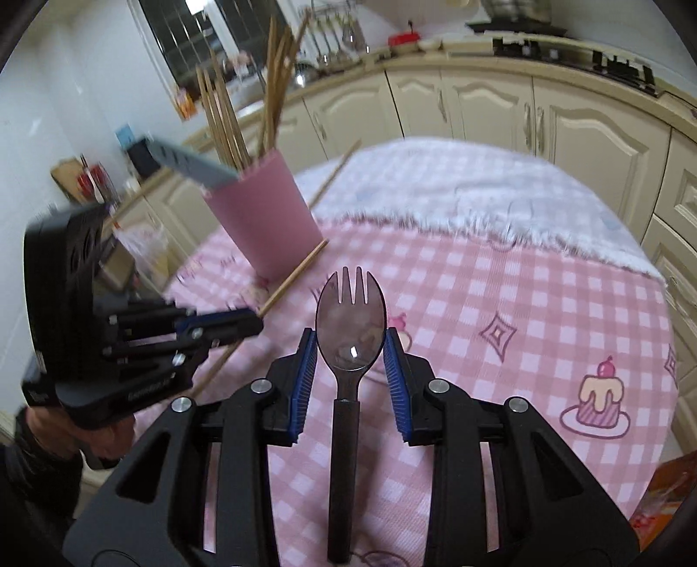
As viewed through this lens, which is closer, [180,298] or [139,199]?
[180,298]

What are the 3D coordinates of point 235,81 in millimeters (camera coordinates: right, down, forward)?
(-716, -1162, 1261)

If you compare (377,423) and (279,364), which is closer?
(279,364)

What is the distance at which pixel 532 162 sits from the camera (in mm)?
254

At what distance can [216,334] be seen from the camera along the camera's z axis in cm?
15.2

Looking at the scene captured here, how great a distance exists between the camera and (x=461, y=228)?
0.218 m

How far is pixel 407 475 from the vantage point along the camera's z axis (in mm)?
111

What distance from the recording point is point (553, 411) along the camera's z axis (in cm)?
10.3

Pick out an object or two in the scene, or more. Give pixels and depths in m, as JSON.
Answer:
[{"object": "cup", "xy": [266, 217], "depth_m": 0.215}, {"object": "white fluffy cloth", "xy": [458, 187], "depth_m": 0.262}, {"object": "dark spork", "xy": [351, 313], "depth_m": 0.126}, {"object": "pink checked cloth", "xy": [523, 305], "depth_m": 0.156}]

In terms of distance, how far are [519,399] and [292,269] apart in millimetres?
222

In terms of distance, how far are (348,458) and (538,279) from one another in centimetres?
17.1

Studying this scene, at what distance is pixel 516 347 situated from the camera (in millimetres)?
139

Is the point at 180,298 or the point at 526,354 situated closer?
the point at 526,354

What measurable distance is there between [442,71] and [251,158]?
887 mm

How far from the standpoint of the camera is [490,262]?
0.189 metres

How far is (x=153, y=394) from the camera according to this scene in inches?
3.68

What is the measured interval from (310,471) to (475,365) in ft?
0.390

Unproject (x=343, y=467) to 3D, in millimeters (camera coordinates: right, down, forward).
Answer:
(-3, 86, 94)
